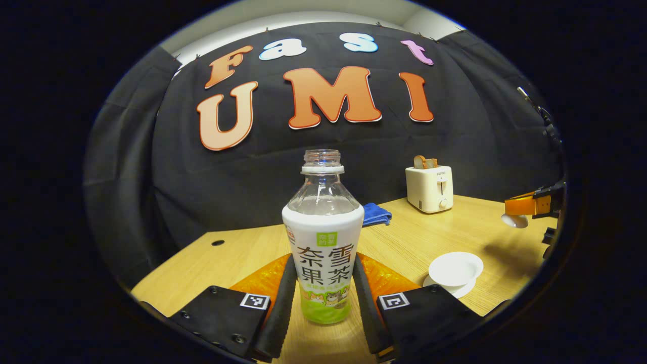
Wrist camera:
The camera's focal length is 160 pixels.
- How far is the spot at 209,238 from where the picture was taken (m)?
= 0.52
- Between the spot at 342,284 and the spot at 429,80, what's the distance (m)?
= 0.93
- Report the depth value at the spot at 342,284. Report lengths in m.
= 0.12
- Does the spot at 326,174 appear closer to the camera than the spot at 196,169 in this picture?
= Yes.
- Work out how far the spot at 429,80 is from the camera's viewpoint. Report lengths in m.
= 0.50
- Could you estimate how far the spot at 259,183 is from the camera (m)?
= 0.62
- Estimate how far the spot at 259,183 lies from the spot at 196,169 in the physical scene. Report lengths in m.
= 0.31
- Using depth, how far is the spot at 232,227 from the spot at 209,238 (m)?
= 0.13
